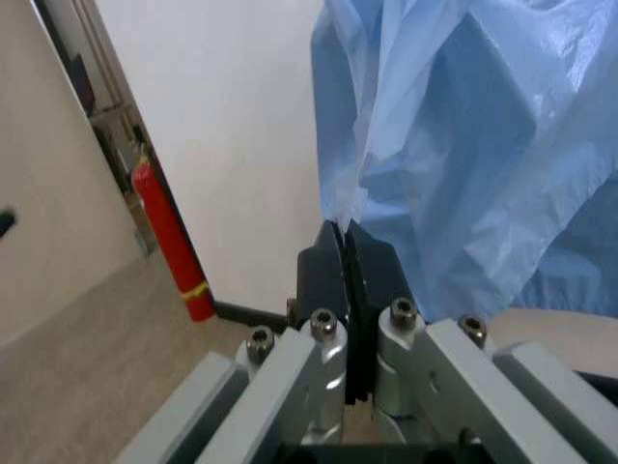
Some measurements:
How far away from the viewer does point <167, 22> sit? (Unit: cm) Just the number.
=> 64.9
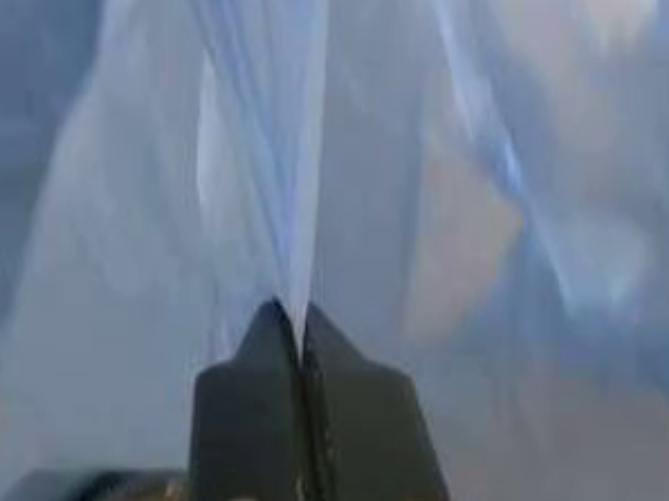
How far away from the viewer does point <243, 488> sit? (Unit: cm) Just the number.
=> 9.6
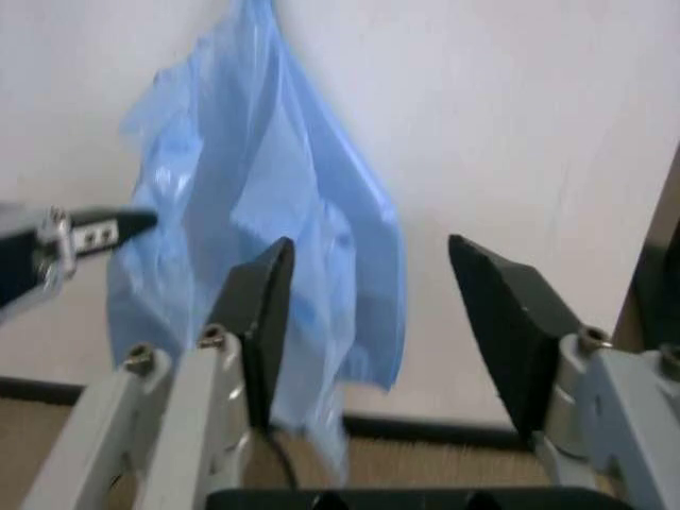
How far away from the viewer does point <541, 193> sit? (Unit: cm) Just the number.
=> 46.1
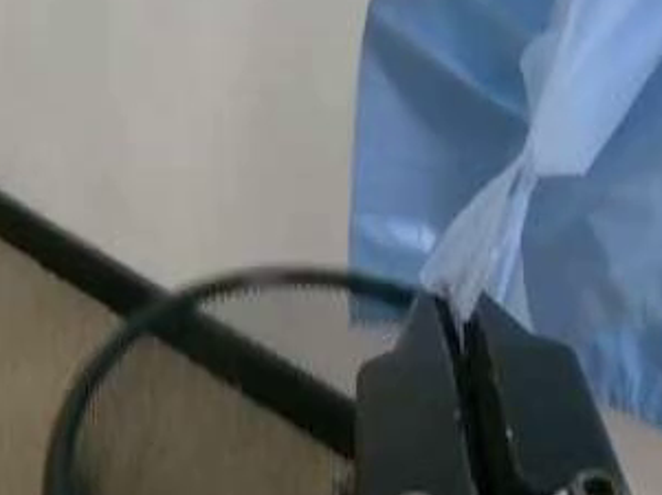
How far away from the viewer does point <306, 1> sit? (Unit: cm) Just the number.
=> 61.7
